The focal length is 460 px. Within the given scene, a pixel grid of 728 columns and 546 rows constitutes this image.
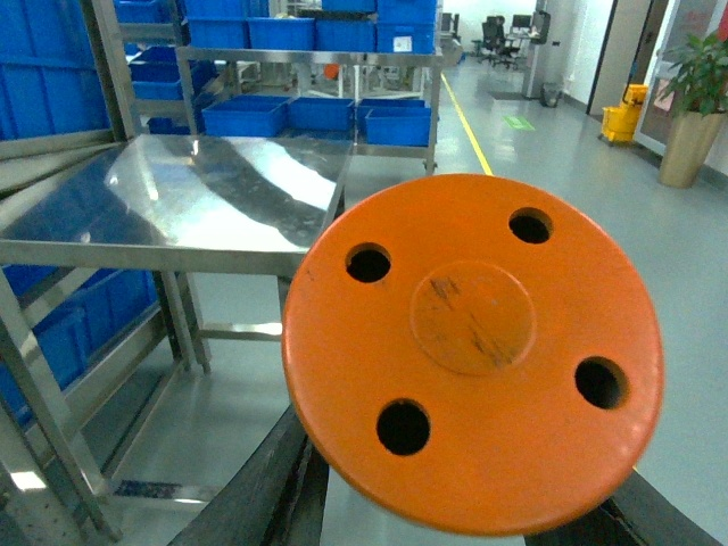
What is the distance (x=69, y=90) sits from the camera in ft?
3.313

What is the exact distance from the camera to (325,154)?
1.049 m

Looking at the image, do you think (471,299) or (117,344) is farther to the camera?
(117,344)

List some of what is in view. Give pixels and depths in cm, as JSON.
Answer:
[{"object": "orange cap", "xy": [472, 354], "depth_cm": 7.3}]

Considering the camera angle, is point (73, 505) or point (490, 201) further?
point (73, 505)

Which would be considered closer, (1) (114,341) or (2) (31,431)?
(2) (31,431)

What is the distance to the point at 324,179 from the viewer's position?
905 millimetres

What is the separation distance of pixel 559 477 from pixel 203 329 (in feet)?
4.878

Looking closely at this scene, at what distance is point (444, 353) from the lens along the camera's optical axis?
7.3cm

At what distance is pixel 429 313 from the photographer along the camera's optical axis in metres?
0.073

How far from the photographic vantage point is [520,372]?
7.2 cm

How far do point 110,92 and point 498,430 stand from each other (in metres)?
1.257

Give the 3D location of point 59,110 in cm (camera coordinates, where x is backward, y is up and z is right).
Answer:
(-98.5, 37.6, -67.6)

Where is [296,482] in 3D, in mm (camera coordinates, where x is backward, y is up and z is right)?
(-72, -31, -12)

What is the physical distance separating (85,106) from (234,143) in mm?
347

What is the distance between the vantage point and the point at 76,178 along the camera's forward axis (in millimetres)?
873

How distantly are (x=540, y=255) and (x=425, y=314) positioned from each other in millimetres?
20

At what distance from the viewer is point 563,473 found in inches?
2.62
